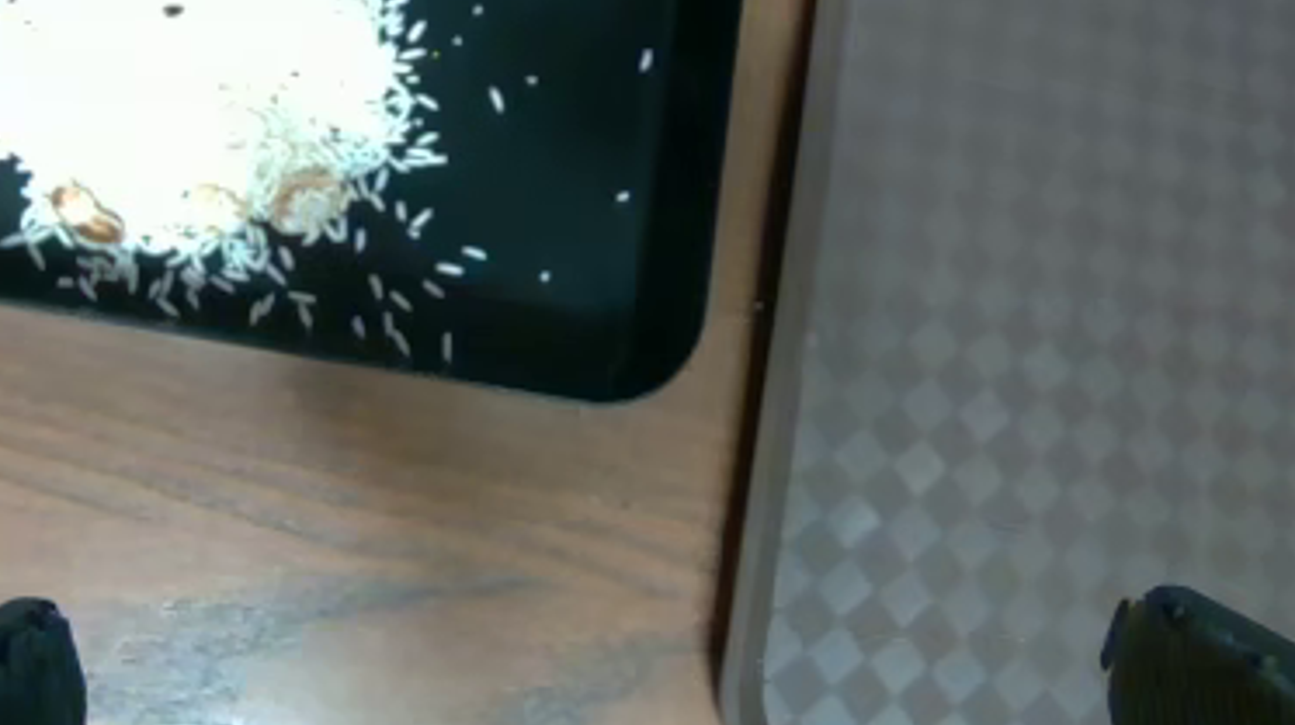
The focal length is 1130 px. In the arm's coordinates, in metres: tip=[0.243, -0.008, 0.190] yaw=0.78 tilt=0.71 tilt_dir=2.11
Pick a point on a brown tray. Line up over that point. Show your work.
Brown tray: pixel (1223, 324)
Going straight down, the gripper lands at: (422, 567)
Error right in the picture ~ 0.238 m
Error up in the picture ~ 0.073 m
Picture right, in the arm's axes = (cos(yaw), sin(yaw)) = (cos(0.78), sin(0.78)) = (0.711, 0.703)
Picture up, in the arm's axes = (-sin(yaw), cos(yaw)) = (-0.703, 0.711)
Move = error right * picture right + error up * picture up = 0.238 * (0.711, 0.703) + 0.073 * (-0.703, 0.711) = (0.118, 0.219) m
Target = tip + move = (0.243, -0.008) + (0.118, 0.219) = (0.361, 0.211) m
Length of the move = sqrt(0.118**2 + 0.219**2) = 0.249 m
Lined up before the move (within 0.02 m)? 0.249 >= 0.02, so no
